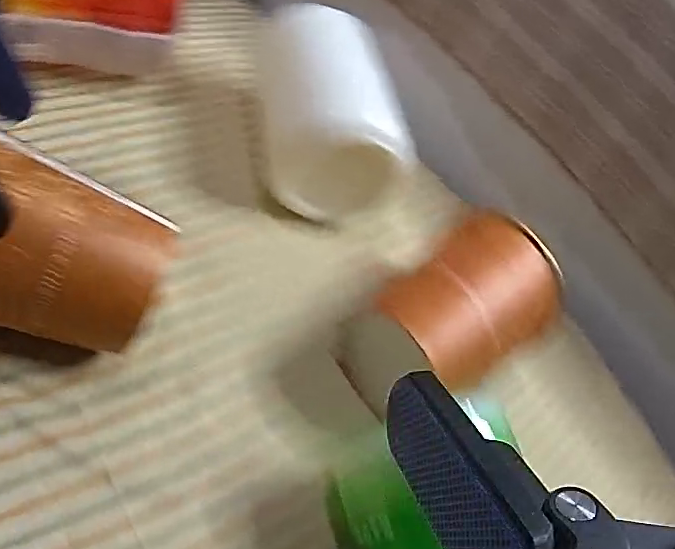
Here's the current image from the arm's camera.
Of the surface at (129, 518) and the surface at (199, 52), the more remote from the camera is the surface at (199, 52).
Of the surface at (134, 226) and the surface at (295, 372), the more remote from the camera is the surface at (295, 372).
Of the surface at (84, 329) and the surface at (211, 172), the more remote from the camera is the surface at (211, 172).
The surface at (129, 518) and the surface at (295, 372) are 94 mm apart.
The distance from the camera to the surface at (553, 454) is 295 mm.
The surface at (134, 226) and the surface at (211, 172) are 119 mm apart.
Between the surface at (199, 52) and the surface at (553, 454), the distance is 312 mm.
